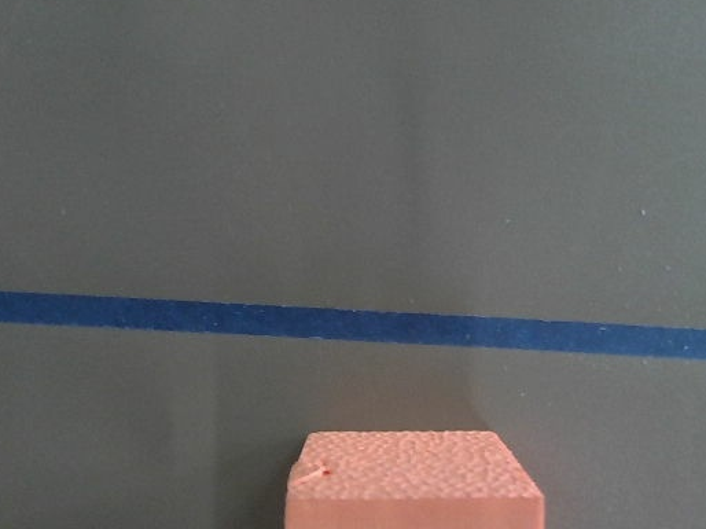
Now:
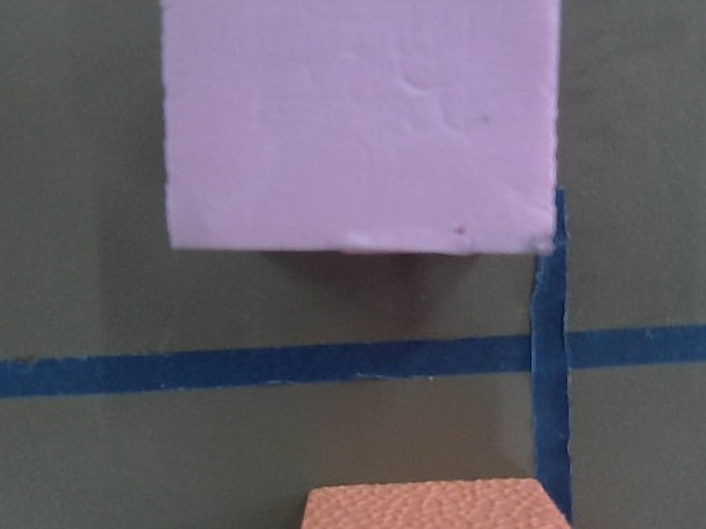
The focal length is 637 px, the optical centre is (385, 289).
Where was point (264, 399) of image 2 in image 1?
out of view
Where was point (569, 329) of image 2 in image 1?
out of view
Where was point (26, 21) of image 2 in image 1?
out of view
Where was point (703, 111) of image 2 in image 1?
out of view
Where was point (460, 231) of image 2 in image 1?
out of view
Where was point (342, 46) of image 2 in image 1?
out of view
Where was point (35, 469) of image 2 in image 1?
out of view
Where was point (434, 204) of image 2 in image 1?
out of view
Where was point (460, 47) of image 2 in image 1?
out of view
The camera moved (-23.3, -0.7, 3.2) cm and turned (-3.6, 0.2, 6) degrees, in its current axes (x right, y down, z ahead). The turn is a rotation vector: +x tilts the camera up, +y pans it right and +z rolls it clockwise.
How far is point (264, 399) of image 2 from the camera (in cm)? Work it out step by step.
In image 1: out of view, so can't triangulate
Estimated depth ≈ 16.6 cm
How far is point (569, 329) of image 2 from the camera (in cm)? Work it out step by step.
In image 1: out of view, so can't triangulate
Estimated depth ≈ 16.7 cm
